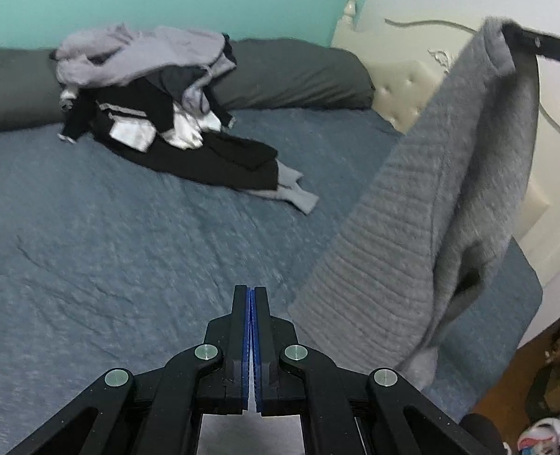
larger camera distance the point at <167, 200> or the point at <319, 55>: The point at <319, 55>.
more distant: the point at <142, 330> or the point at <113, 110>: The point at <113, 110>.
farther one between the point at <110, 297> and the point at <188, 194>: The point at <188, 194>.
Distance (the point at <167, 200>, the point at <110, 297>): 250 millimeters.
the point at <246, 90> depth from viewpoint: 910 millimeters.
